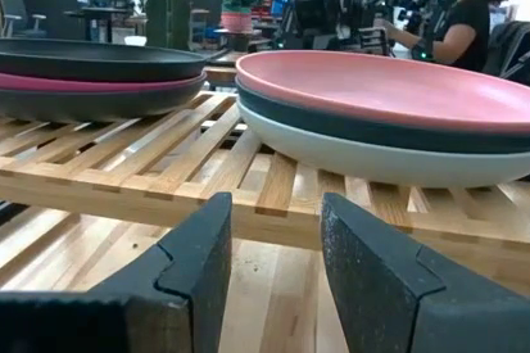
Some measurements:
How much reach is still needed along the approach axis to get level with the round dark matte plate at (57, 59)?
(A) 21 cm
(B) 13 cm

B

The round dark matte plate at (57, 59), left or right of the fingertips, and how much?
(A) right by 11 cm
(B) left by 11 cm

B

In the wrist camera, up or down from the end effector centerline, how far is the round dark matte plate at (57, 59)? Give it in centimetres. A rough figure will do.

up by 2 cm

